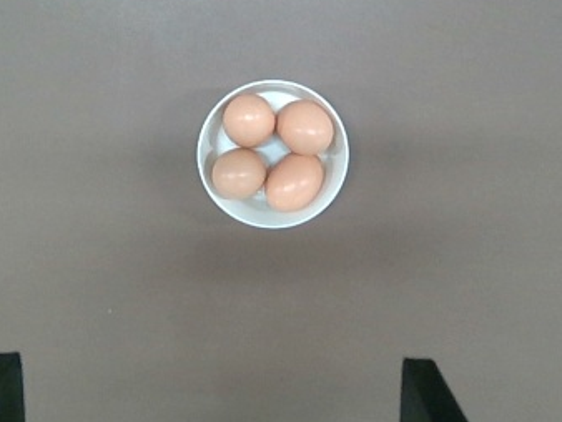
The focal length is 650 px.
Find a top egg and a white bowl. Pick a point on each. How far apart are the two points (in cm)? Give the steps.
Top egg: at (246, 117), depth ≈ 49.8 cm
White bowl: at (250, 210), depth ≈ 52.7 cm
Offset across the image ≈ 7.5 cm
Depth offset = 52.7 - 49.8 = 2.9 cm
Total distance = √(offset across the image² + depth offset²) = √(7.5² + 2.9²) = 8.0 cm
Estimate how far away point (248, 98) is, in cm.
50.3
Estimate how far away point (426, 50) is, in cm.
54.3
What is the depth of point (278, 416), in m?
0.60
